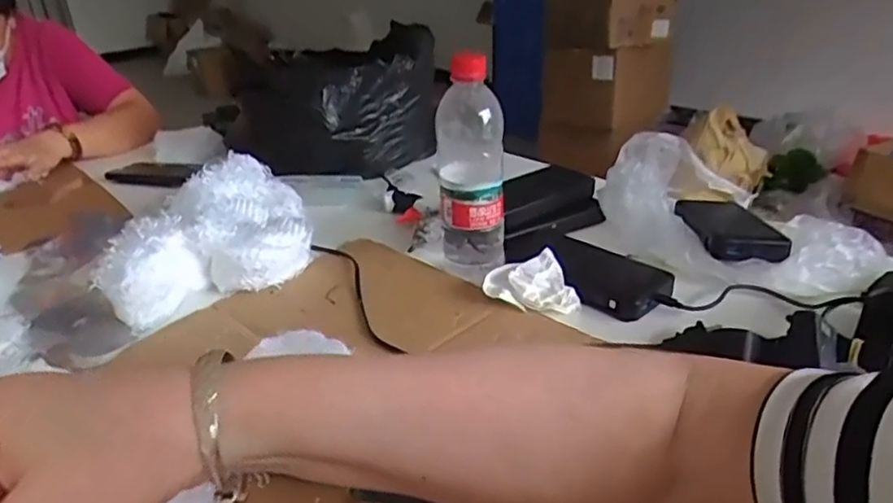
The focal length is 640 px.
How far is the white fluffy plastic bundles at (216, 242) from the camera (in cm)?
69.5
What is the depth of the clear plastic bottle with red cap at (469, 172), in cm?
61.6
